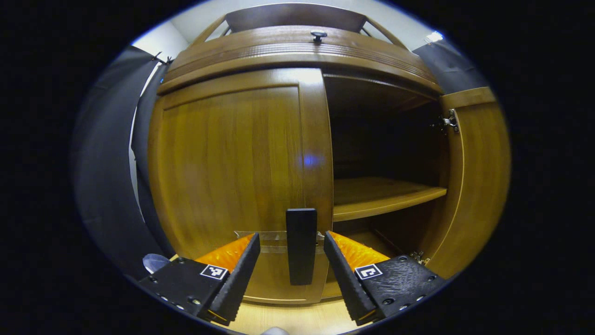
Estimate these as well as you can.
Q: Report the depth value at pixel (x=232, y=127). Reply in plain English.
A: The depth is 14.7 cm.
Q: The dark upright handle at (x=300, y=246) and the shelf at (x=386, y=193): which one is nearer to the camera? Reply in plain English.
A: Going with the dark upright handle.
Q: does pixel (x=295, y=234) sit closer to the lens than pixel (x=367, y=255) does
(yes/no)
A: No
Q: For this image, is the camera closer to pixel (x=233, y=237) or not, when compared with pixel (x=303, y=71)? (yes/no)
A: No
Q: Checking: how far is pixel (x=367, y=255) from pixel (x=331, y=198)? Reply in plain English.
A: About 8.2 cm, straight-line.
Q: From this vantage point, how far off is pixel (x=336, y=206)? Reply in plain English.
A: 18.3 cm.
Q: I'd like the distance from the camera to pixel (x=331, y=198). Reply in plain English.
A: Its depth is about 15.6 cm.
